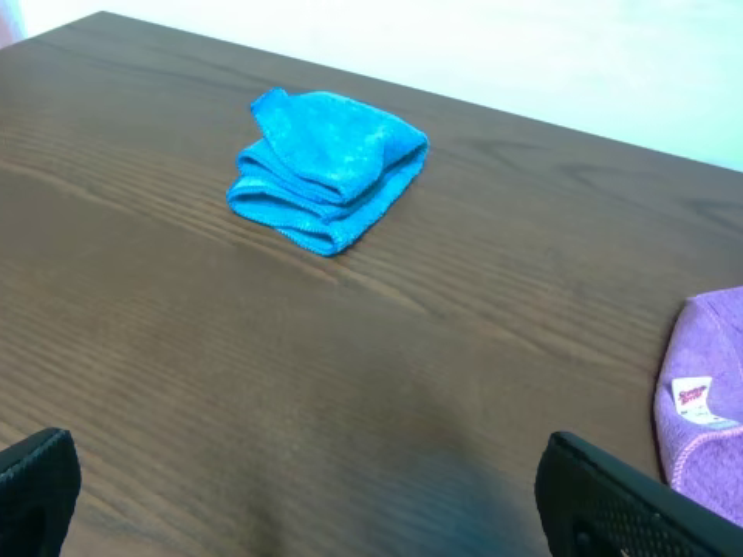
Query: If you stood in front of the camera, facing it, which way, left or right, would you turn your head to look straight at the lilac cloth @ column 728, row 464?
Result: left
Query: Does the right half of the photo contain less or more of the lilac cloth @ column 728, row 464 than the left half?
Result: more
